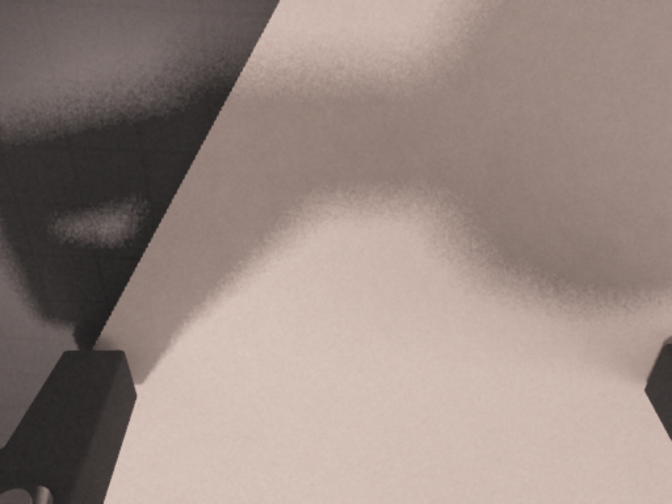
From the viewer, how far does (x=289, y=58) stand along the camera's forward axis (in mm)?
69

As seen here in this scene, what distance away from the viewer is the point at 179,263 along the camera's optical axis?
8.7 centimetres

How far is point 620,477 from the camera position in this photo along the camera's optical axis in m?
0.122

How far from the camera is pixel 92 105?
73 millimetres

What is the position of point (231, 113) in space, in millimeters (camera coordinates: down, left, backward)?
(-16, 12, -73)

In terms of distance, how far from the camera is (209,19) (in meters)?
0.067

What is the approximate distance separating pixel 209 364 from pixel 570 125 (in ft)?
0.212

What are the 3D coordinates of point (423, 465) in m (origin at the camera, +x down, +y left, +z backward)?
(0.041, -0.017, -0.119)

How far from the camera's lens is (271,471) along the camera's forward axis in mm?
120

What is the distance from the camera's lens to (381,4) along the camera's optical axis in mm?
65

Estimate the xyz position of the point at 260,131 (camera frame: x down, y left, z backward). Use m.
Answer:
(-0.014, 0.009, -0.074)

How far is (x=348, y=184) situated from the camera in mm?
79

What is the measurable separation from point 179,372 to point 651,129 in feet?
0.253

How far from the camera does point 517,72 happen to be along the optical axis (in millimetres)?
70
